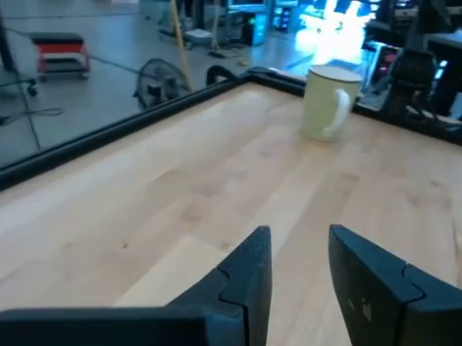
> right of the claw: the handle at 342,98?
yes
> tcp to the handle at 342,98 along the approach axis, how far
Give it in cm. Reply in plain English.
About 42.8 cm along the axis.
